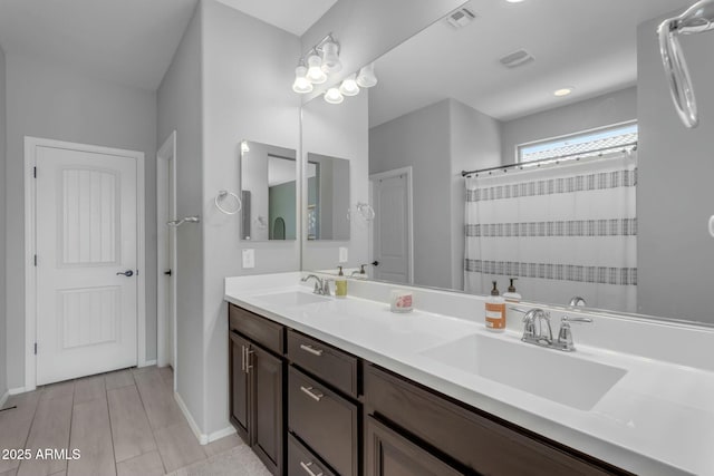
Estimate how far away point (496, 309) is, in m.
1.259
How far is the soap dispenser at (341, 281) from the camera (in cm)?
204.7
